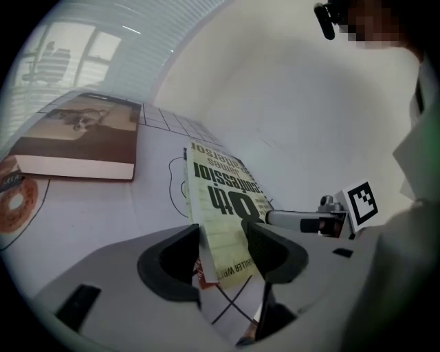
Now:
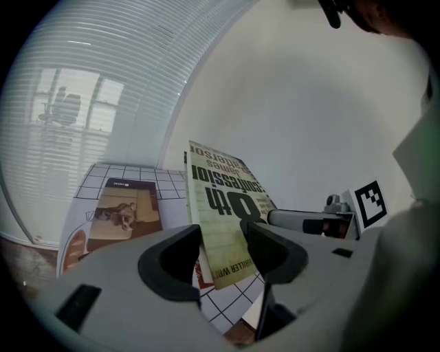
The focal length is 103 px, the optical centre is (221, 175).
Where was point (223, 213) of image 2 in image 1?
on the gripper
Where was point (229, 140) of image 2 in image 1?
[239, 88]
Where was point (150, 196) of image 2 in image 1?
[131, 112]
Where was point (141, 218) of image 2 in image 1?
[108, 123]
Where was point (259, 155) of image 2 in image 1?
[273, 105]
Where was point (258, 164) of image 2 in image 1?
[270, 114]
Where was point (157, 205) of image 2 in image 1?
[137, 120]
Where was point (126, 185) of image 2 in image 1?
[104, 98]
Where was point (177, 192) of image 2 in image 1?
[168, 126]
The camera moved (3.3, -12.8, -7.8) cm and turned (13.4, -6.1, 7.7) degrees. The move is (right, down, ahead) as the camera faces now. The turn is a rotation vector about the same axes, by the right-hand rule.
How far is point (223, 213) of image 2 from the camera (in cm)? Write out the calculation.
Same point in image 1: it moves with the camera, so can't triangulate
Depth by eye: about 10.6 cm
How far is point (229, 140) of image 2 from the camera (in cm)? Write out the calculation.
Same point in image 1: (239, 88)
Lens distortion: too large to triangulate
Depth by eye: about 56.0 cm
